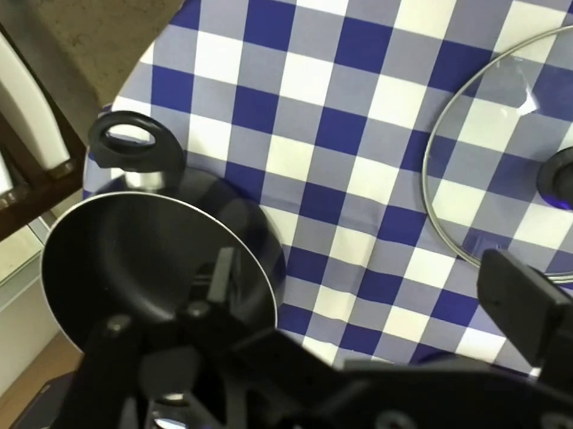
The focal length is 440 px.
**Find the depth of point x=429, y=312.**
0.506 meters.

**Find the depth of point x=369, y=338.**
0.537 meters.

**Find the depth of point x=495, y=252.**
0.154 meters.

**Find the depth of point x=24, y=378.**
1.123 meters.

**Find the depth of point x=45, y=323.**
1.283 meters.

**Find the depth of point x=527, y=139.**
0.406 meters.

